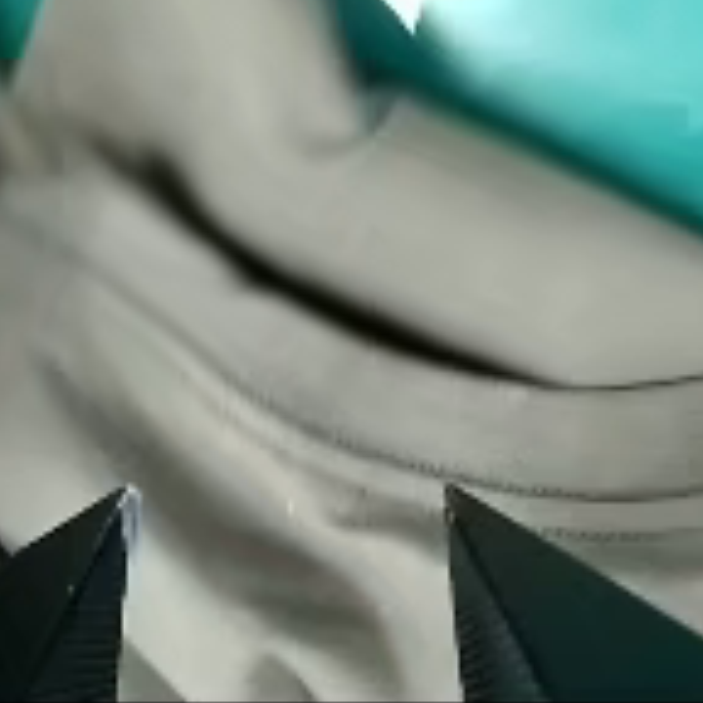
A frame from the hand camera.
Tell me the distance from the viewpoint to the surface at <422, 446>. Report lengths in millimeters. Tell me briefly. The distance between the lens and the surface at <422, 446> is 263 mm.
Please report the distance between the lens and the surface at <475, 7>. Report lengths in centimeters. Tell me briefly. The estimated depth of the surface at <475, 7> from the camera is 24 cm.
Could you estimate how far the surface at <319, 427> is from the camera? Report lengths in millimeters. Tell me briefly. Along the camera's viewing axis, the surface at <319, 427> is 265 mm out.
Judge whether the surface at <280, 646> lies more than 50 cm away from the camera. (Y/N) N.
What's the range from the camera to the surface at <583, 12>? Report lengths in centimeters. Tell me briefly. In camera coordinates, the surface at <583, 12> has a depth of 24 cm.
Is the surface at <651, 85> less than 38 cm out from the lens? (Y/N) Y.
